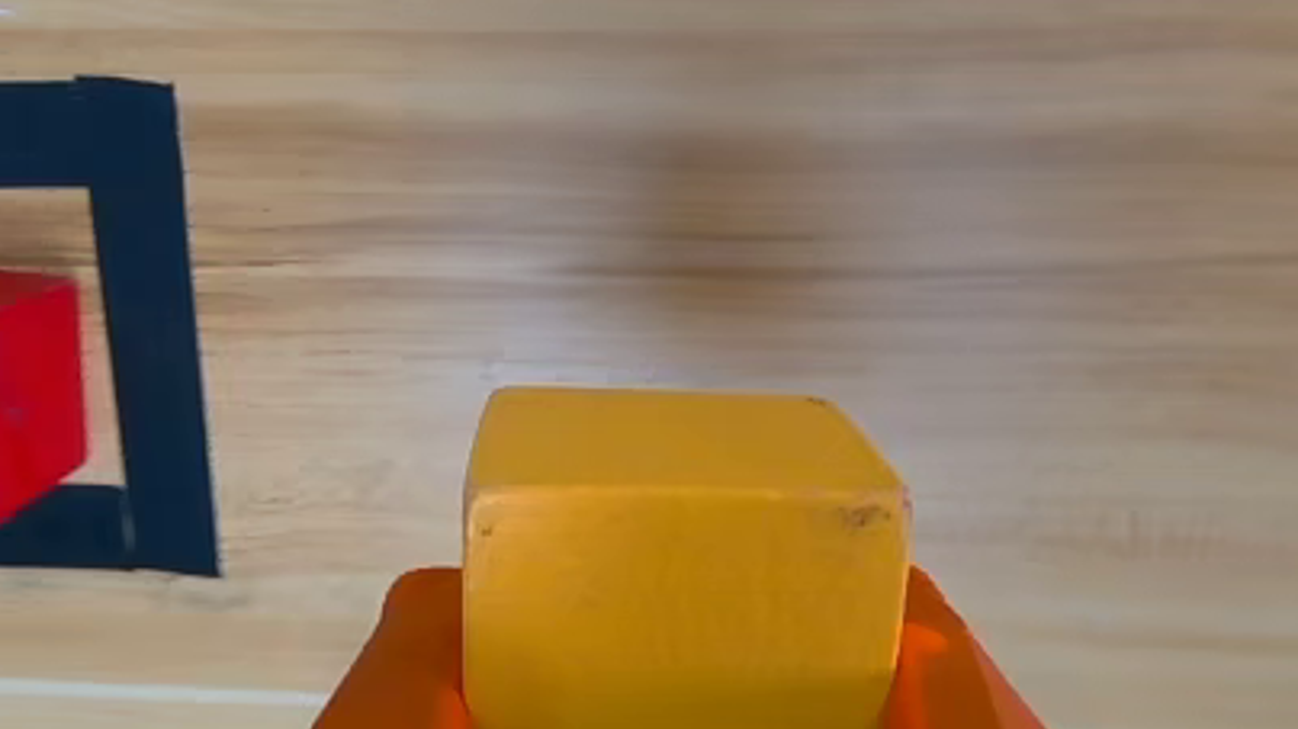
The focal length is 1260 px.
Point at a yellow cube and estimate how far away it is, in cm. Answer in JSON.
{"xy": [682, 557], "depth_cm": 11.9}
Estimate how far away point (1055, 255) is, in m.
0.237
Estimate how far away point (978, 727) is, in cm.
11.5
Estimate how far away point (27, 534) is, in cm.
27.6
